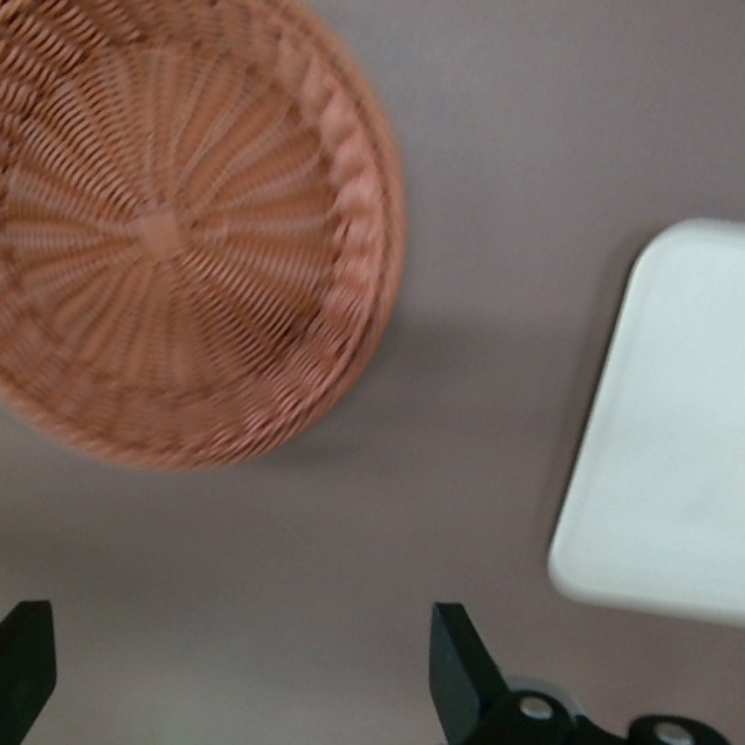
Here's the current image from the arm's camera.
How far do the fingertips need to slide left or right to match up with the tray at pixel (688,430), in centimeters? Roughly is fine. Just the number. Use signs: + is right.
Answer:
28
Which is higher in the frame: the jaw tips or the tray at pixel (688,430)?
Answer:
the tray at pixel (688,430)
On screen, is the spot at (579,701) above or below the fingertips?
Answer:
below
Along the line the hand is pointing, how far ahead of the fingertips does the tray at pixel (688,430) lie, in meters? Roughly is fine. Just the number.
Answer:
0.27
